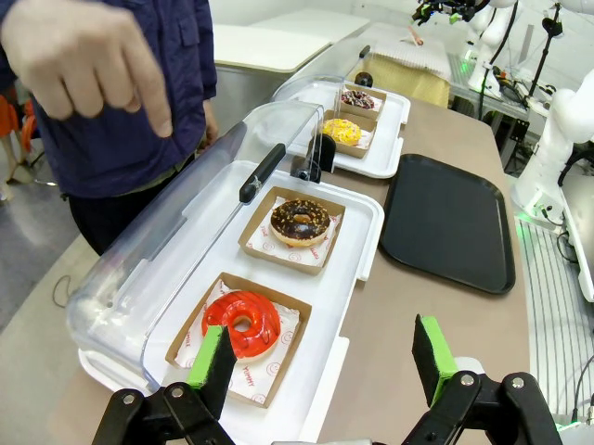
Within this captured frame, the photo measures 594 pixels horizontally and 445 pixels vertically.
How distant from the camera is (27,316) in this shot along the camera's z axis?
1117mm

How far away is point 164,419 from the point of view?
8.5 centimetres

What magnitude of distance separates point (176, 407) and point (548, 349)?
799mm

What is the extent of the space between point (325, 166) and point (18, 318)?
148.4 centimetres

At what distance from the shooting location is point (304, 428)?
0.32 m

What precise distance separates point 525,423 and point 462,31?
2.72m

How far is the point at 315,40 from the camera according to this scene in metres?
1.41

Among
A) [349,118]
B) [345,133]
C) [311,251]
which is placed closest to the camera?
[311,251]

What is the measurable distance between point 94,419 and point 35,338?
1.17m

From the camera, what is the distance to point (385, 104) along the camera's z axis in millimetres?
930

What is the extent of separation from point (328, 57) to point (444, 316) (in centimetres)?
61.5

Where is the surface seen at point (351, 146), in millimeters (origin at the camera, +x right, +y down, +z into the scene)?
(116, -173, 701)

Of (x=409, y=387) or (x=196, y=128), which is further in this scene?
(x=196, y=128)

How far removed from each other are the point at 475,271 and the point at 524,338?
0.491 ft

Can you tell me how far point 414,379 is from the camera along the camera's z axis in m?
0.39

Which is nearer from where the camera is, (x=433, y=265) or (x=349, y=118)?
(x=433, y=265)

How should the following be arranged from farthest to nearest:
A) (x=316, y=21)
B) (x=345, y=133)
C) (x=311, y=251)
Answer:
(x=316, y=21) > (x=345, y=133) > (x=311, y=251)

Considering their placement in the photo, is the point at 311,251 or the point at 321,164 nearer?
the point at 311,251

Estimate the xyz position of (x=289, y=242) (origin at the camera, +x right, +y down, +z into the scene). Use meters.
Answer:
(-0.012, 0.022, 0.505)

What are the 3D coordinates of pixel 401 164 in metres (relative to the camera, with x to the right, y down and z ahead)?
(0.233, -0.140, 0.717)

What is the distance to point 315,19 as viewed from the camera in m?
1.84

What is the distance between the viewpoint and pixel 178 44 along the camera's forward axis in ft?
1.78

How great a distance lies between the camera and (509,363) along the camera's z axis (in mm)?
403
